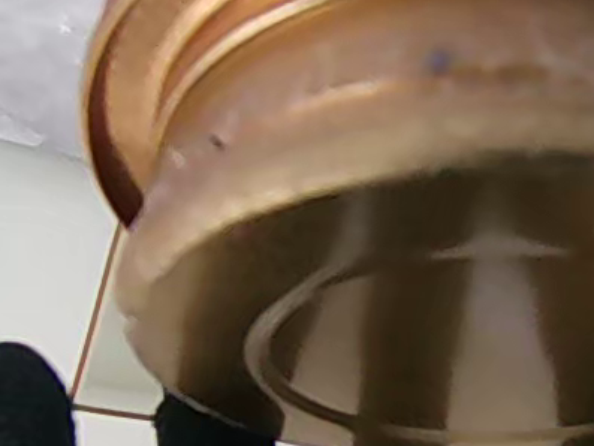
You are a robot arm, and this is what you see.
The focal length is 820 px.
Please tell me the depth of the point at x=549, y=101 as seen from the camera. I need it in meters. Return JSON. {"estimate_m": 0.064}
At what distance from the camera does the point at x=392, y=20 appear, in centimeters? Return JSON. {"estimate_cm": 7.4}
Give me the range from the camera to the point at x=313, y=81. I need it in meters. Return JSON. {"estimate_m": 0.075}
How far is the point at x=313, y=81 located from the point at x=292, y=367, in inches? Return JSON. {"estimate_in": 1.5}
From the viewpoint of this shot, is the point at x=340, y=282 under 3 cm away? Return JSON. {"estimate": false}
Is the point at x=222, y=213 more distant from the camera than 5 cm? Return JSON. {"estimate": true}
